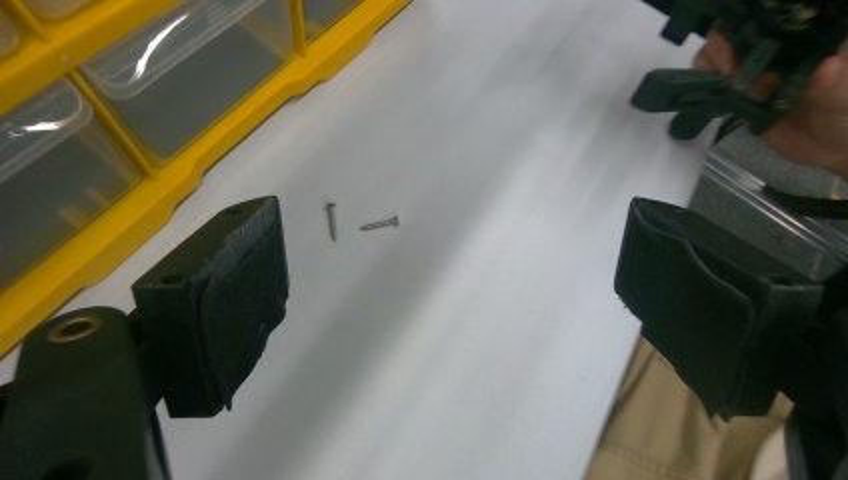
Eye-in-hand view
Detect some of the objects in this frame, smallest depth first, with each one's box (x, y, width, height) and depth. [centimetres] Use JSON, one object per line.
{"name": "yellow storage organizer", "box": [0, 0, 410, 356], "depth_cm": 14.9}
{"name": "clear plastic drawer", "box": [0, 80, 140, 210], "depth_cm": 18.7}
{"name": "clear plastic drawer", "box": [84, 0, 210, 162], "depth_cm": 20.7}
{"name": "clear plastic drawer", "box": [690, 152, 158, 128], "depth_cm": 115.6}

